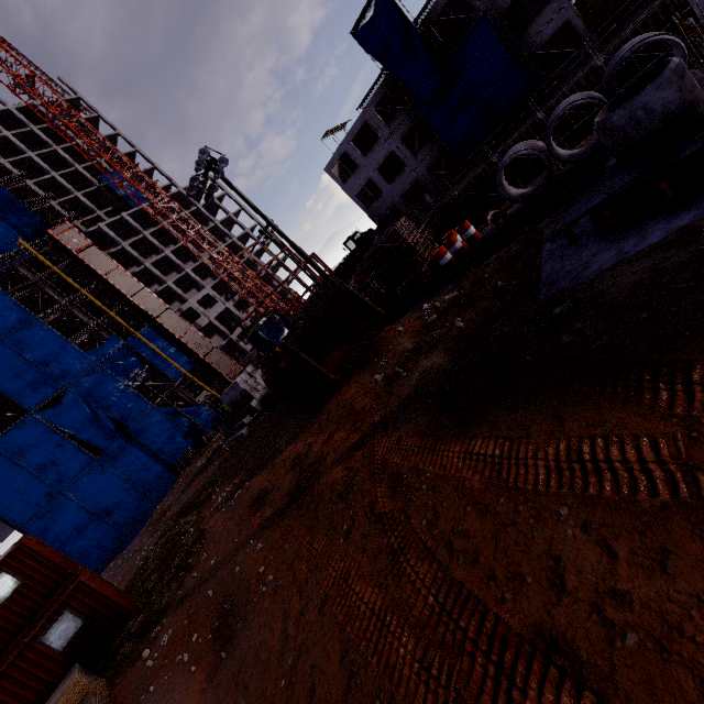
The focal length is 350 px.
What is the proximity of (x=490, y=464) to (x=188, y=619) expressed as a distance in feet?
32.1

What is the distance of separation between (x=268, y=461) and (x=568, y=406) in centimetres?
1236

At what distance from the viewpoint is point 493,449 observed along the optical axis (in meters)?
5.14

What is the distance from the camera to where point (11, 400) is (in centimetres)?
3766

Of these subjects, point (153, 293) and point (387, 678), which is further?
point (153, 293)

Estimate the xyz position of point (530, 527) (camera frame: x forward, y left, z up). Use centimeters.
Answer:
(389, -198, -194)

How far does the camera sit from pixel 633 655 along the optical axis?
2.60 metres

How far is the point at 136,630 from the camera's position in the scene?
11.9 metres

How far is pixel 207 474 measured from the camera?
25.3 metres

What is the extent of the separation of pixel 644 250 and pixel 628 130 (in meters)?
4.01

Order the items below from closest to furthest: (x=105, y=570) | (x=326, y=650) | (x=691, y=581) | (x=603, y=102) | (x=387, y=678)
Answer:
(x=691, y=581) → (x=387, y=678) → (x=326, y=650) → (x=603, y=102) → (x=105, y=570)

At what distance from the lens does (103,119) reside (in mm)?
63188

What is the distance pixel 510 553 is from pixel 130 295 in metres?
53.6

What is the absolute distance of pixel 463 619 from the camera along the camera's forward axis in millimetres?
3703

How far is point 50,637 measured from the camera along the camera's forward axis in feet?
39.5

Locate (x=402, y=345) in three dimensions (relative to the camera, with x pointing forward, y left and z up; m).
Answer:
(11.79, -1.68, 0.20)

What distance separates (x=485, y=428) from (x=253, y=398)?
2266 cm

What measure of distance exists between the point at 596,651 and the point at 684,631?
25.0 inches

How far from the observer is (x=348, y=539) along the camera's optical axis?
6387 mm

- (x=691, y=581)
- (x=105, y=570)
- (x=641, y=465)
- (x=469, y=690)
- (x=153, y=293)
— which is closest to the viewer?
(x=691, y=581)

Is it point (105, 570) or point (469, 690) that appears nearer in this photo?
point (469, 690)

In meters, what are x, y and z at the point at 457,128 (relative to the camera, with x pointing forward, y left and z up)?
(32.38, -9.66, 20.59)

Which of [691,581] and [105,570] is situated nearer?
[691,581]
